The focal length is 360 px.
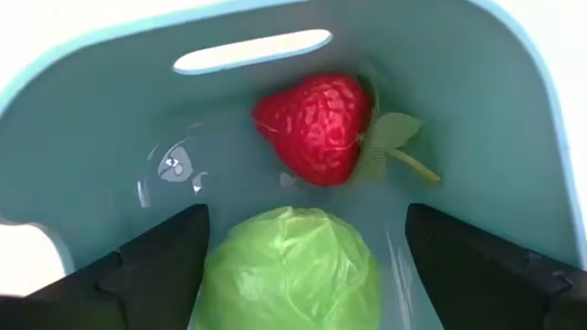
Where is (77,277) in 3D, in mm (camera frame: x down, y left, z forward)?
(20, 38, 62)

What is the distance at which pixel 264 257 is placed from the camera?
3.41 inches

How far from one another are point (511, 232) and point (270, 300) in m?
0.057

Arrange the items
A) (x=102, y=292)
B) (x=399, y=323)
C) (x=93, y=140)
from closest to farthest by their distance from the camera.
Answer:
1. (x=102, y=292)
2. (x=93, y=140)
3. (x=399, y=323)

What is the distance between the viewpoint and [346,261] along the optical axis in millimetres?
91

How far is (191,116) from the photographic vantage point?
0.110 m

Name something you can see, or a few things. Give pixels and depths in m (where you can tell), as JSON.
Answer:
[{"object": "red strawberry", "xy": [315, 124], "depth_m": 0.098}, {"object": "round green fruit", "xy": [286, 280], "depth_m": 0.085}, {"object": "teal tub", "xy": [50, 123]}]

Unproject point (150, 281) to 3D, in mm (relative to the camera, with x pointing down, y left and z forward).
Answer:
(22, 28, 69)

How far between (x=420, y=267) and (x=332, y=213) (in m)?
0.033

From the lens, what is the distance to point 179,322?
0.084 meters

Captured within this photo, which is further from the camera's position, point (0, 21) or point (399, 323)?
point (399, 323)

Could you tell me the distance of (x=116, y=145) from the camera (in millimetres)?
97

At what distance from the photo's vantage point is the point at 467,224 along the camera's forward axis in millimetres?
91

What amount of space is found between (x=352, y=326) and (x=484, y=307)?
29 millimetres

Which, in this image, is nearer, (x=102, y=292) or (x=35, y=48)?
(x=102, y=292)

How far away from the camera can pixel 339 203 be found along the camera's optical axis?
0.400 feet

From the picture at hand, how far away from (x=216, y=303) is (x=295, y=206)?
0.138ft

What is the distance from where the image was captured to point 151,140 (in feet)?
0.354
